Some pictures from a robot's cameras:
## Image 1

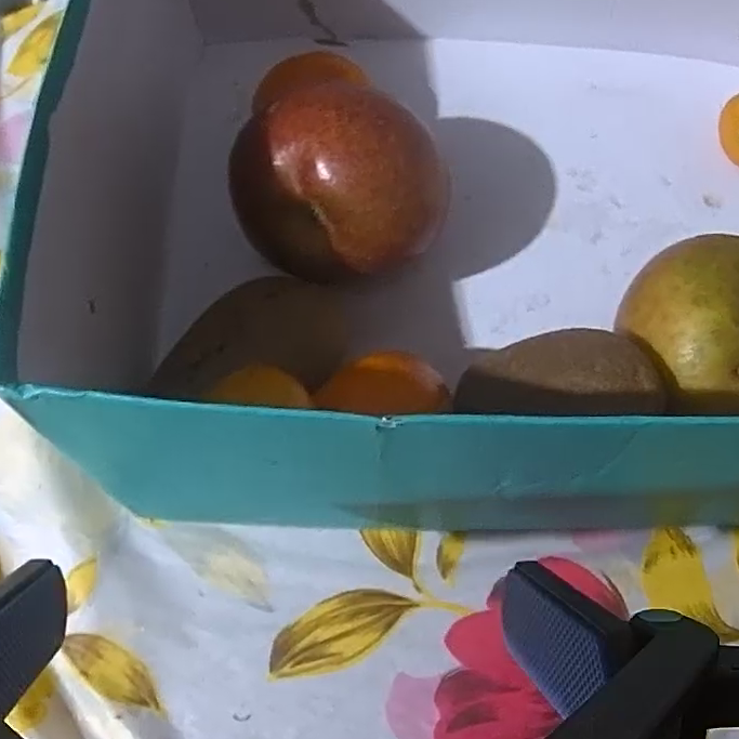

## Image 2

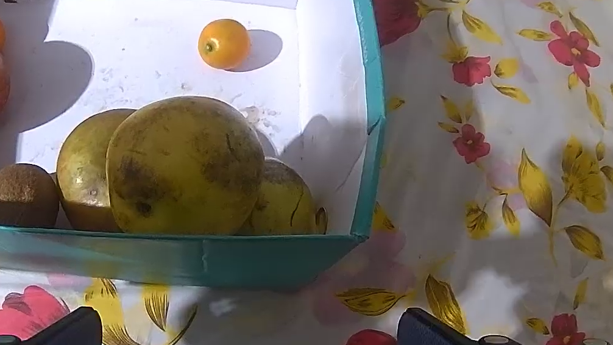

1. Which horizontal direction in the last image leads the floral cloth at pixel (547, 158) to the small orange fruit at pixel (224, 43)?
left
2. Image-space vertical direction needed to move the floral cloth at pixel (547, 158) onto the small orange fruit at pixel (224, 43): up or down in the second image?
up
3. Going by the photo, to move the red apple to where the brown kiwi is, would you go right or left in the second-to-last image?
right
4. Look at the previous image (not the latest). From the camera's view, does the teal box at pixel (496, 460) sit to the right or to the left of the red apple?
right
